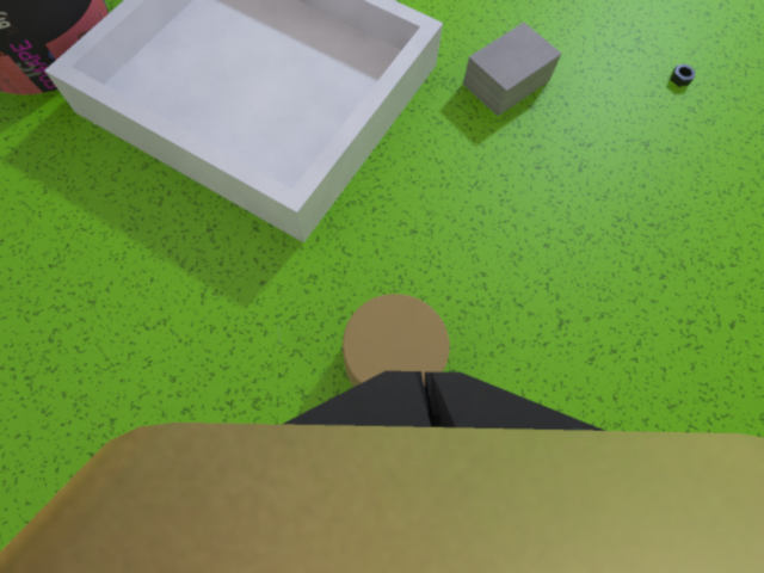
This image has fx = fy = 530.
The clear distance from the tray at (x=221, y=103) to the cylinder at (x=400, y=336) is 0.045 m.
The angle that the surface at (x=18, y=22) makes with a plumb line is 2°.
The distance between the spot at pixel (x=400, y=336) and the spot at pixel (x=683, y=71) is 0.212 m.
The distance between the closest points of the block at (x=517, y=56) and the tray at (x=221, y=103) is 0.017 m.
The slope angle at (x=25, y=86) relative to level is 83°.
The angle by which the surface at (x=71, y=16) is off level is 87°.
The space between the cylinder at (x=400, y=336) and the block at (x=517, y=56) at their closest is 0.114 m.
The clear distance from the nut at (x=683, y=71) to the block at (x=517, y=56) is 0.063 m.
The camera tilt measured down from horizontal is 68°.
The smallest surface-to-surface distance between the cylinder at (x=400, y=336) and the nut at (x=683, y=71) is 0.186 m.
